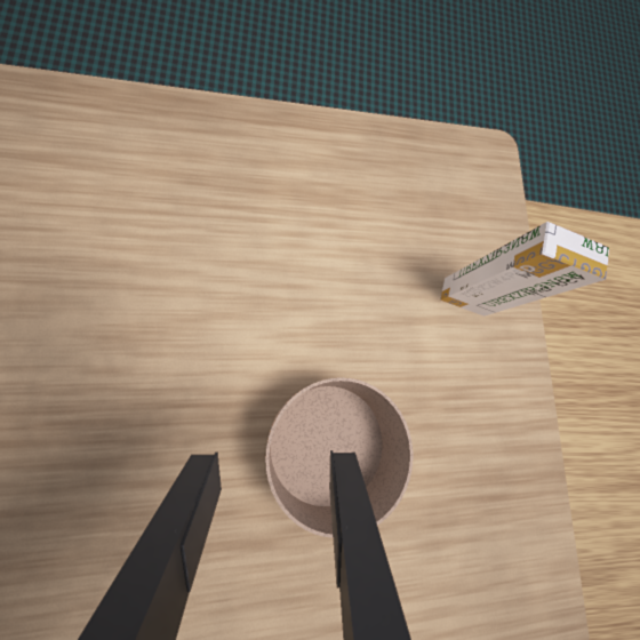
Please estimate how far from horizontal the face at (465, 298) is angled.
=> 90 degrees
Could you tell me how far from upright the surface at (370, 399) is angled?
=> 6 degrees
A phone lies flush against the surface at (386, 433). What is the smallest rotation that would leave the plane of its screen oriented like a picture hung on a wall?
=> 6 degrees
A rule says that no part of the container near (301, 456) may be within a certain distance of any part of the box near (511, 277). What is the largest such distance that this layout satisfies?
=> 8.6 centimeters
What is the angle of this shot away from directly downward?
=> 16 degrees
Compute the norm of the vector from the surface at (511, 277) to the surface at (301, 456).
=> 15.3 centimeters
